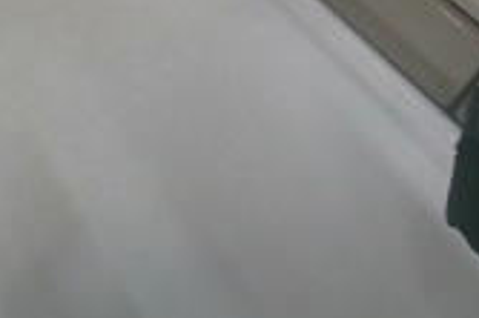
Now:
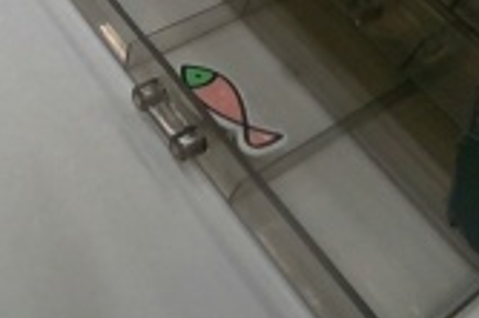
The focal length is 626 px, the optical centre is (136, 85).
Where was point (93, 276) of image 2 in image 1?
[115, 21]
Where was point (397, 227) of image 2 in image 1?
out of view
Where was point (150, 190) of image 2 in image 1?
out of view
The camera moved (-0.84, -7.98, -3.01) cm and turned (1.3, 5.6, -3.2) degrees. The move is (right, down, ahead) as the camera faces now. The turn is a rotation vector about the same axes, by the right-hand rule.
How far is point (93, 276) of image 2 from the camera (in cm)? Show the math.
Match in image 1: (115, 21)
Lens distortion: small
Without the rotation = (115, 21) rotated by (-1.3, -5.6, 3.2) degrees = (57, 32)
Disparity in y = 32 − 276 = -244 px
Pixels from centre = 32 − 85 = -53 px
Depth = (focal length × move down − pixels from centre × move ahead) ÷ disparity = (626 × (-7.98) − (-53) × (-3.01)) ÷ (-244) = (-4995.48 − 159.53) ÷ (-244) = -5155.01 ÷ (-244) = 21.1 cm
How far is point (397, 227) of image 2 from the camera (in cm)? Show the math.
Match in image 1: out of view, so can't triangulate
Estimated depth ≈ 23.8 cm
